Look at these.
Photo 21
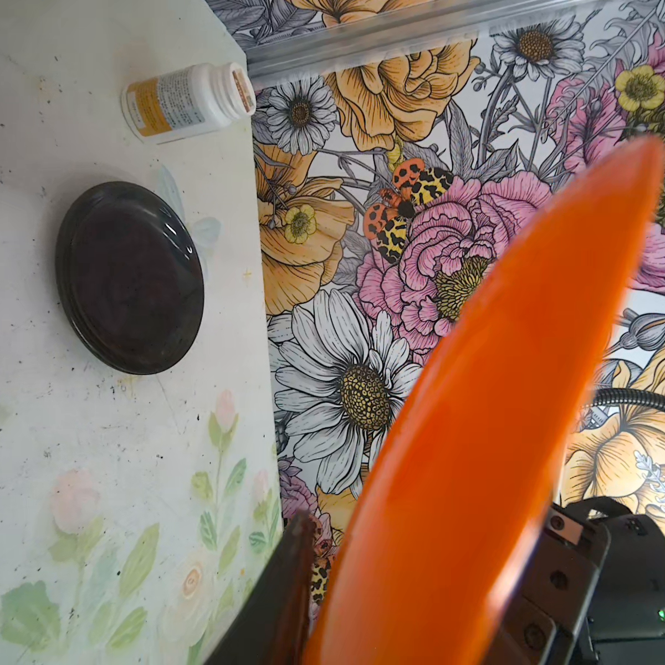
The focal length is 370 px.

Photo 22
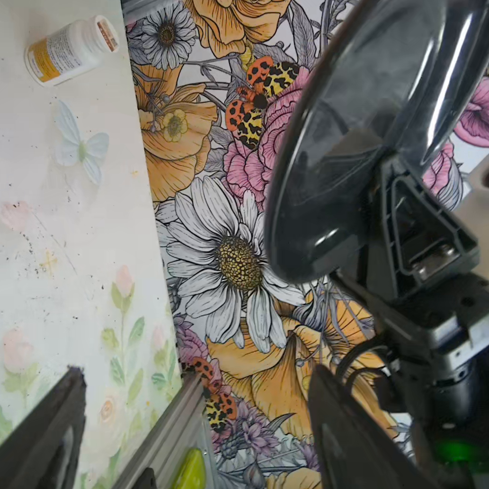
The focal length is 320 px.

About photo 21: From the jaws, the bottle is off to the left as seen in the photo.
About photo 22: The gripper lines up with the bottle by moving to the left.
